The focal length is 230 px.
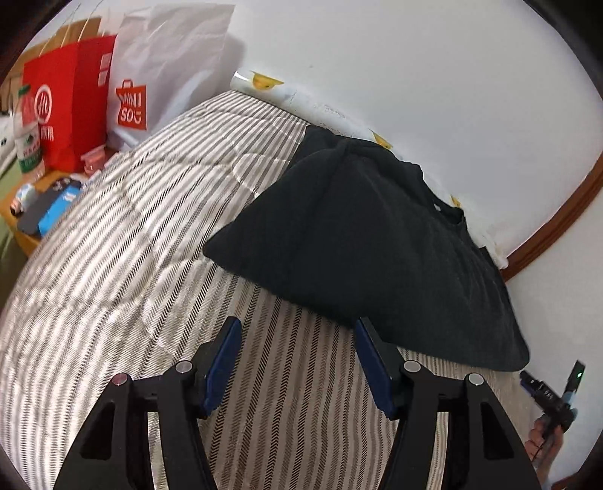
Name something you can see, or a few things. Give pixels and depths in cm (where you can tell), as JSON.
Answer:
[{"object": "black shirt", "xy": [362, 249]}, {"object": "striped bedspread", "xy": [124, 241], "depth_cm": 11.5}]

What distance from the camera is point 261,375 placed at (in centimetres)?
11.4

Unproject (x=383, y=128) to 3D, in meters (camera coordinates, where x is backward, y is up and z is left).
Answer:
(-0.394, 0.264, -0.170)

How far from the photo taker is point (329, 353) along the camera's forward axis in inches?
5.54

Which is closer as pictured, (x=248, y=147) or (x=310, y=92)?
(x=248, y=147)

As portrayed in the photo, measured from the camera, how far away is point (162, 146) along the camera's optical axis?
0.173 meters

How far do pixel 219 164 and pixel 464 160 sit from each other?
525 mm

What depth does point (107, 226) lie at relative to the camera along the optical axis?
4.42 inches

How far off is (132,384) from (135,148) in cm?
19.7

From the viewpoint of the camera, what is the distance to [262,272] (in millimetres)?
142

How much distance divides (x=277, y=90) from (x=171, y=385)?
41.5cm

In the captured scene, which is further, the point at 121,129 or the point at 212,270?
the point at 121,129

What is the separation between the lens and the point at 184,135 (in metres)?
0.196

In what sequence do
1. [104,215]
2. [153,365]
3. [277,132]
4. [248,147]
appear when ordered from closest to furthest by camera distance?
[153,365]
[104,215]
[248,147]
[277,132]

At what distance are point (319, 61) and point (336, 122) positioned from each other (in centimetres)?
13.3

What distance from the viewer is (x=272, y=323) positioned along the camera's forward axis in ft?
0.442

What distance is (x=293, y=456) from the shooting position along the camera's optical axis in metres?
0.093

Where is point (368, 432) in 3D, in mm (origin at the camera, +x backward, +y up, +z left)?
(-118, -113, -46)
